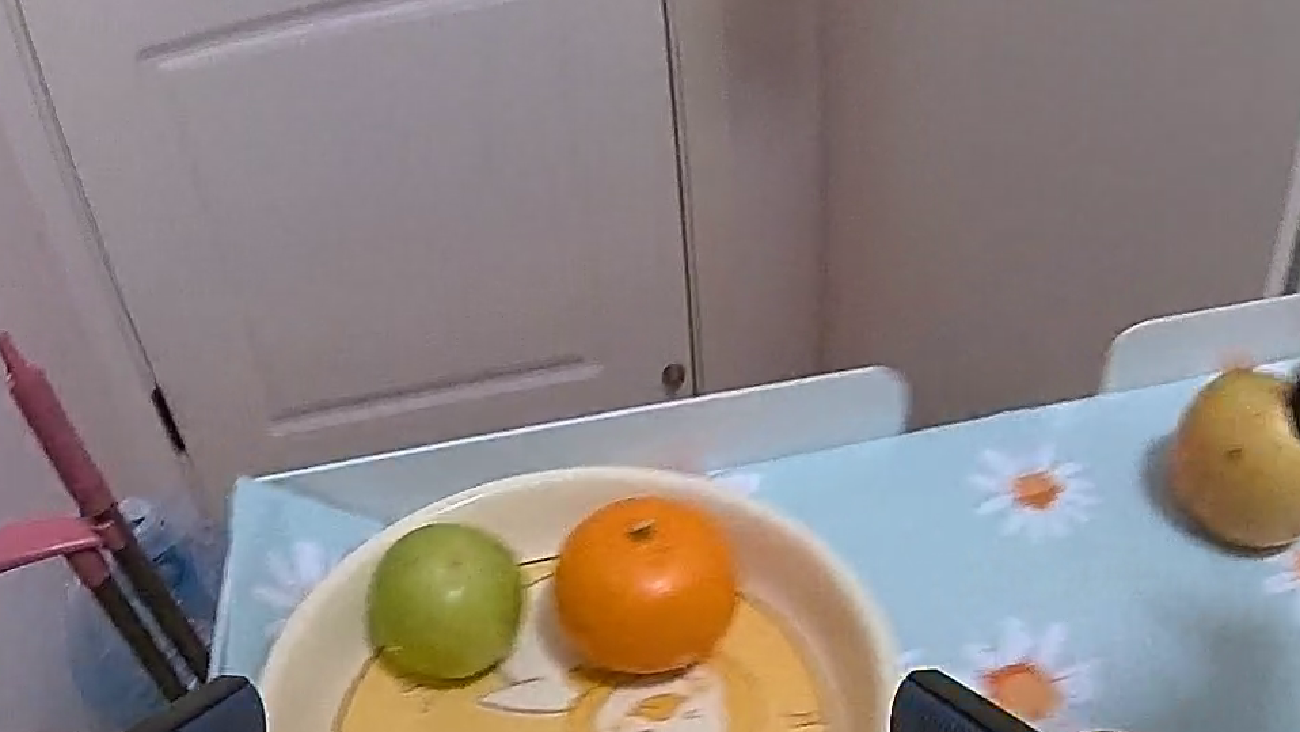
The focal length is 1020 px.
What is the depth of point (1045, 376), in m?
0.827
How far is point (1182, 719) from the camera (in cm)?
29.9
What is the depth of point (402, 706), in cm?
34.0
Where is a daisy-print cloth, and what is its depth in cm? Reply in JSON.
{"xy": [1023, 558], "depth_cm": 36.6}
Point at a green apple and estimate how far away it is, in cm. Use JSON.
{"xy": [443, 614], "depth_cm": 32.3}
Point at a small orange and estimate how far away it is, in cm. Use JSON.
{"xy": [646, 590], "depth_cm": 31.6}
